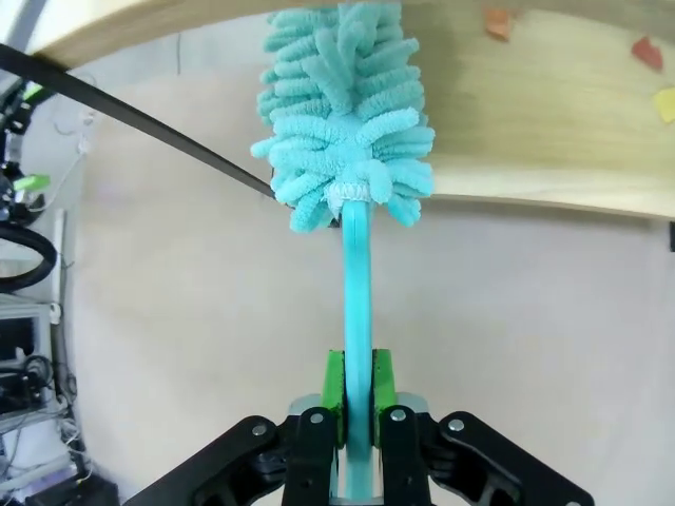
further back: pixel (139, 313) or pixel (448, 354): pixel (139, 313)
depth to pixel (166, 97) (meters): 0.491
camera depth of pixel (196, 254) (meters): 0.460
